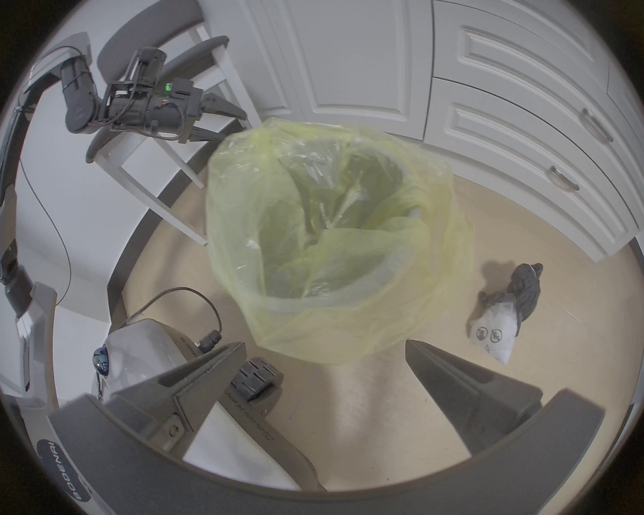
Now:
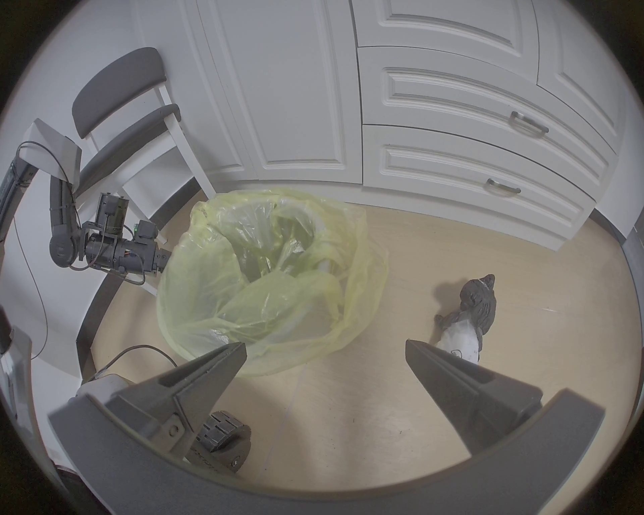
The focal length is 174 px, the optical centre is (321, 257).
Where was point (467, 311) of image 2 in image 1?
[513, 295]
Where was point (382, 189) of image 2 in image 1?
[442, 150]
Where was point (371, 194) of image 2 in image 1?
[429, 153]
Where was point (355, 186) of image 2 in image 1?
[414, 142]
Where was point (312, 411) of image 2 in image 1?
[346, 365]
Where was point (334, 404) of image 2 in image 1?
[369, 361]
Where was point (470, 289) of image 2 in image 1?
[522, 272]
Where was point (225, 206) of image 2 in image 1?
[289, 139]
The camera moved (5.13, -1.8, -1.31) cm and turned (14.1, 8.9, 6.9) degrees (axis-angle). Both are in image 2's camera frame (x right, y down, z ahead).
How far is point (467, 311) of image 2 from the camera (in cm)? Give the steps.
Same point in image 1: (513, 295)
Lens distortion: too large to triangulate
Depth by eye ≈ 25.4 cm
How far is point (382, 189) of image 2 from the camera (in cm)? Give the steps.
Same point in image 1: (442, 150)
Lens distortion: too large to triangulate
Depth by eye ≈ 50.0 cm
